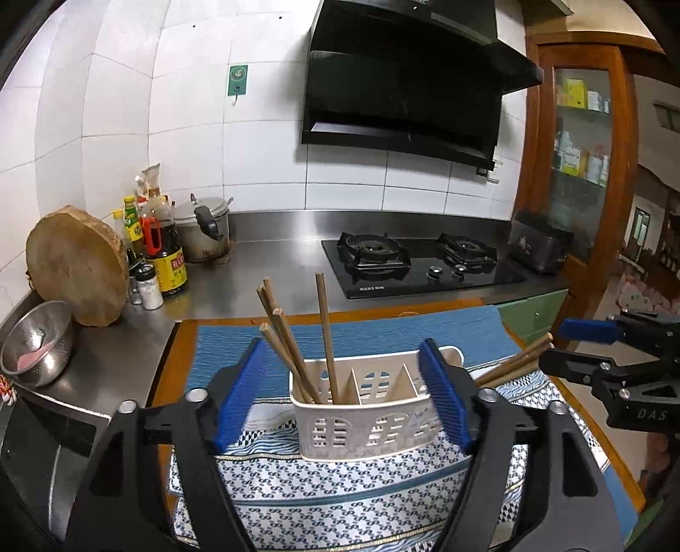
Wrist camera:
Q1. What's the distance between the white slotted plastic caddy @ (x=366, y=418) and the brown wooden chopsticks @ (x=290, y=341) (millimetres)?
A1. 119 mm or so.

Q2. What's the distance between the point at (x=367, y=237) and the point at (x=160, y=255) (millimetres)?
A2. 691 mm or so.

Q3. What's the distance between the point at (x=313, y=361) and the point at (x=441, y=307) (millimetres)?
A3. 503 mm or so.

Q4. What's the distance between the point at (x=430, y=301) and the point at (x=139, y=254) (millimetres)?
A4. 814 mm or so.

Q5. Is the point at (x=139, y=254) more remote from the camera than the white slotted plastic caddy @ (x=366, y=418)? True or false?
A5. True

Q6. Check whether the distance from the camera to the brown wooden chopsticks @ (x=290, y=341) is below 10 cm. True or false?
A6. False

